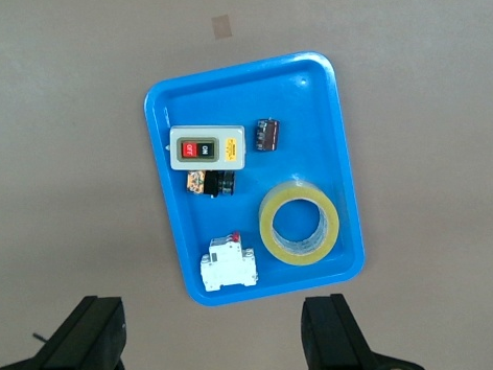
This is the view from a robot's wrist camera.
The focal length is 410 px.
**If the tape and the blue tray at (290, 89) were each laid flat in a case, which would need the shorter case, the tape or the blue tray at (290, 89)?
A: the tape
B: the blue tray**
A: the tape

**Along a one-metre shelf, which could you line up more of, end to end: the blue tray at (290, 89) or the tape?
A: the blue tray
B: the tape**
B: the tape

